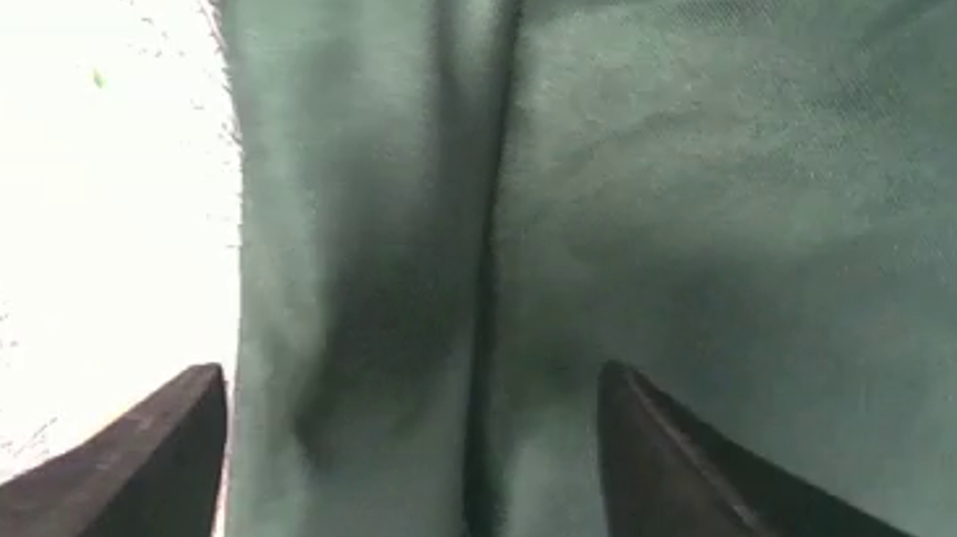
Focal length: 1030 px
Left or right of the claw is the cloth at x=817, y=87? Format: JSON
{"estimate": "right"}
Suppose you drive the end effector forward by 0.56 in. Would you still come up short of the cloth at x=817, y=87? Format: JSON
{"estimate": true}
